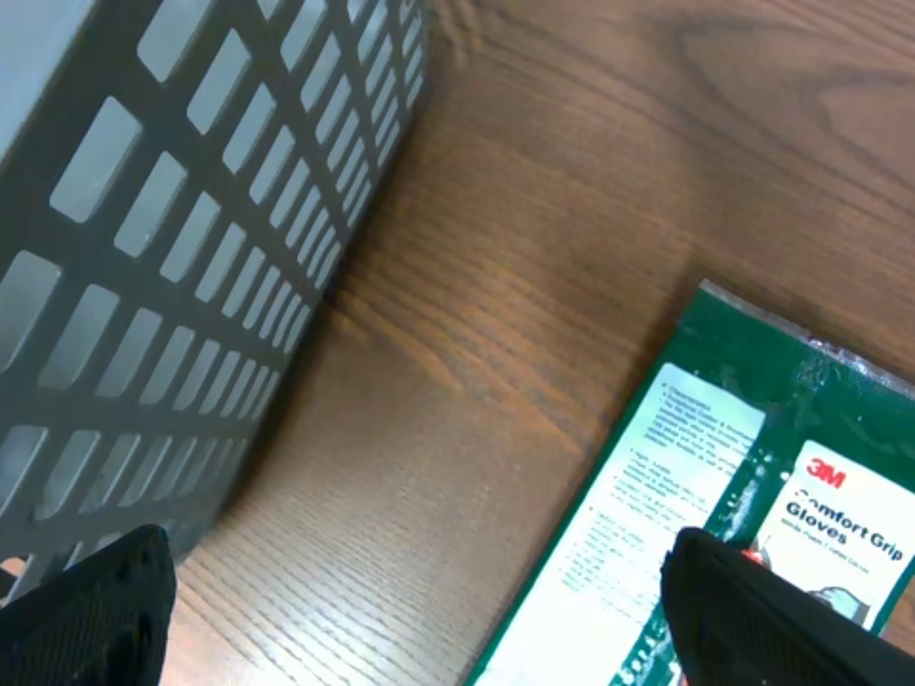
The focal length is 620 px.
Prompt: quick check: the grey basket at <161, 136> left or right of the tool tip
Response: left

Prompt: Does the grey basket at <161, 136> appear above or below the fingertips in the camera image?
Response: above

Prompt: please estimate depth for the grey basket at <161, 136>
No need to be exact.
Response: 15 centimeters

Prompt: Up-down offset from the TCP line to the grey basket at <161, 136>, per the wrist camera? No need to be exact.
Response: up 5 centimeters

